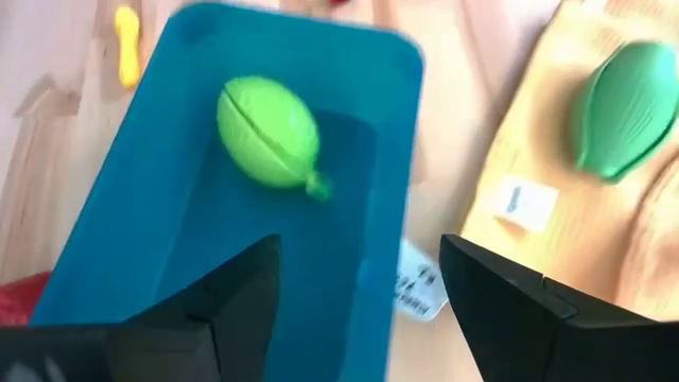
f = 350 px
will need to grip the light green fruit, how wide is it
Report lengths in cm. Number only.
5.0

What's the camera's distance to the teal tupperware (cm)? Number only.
18.1

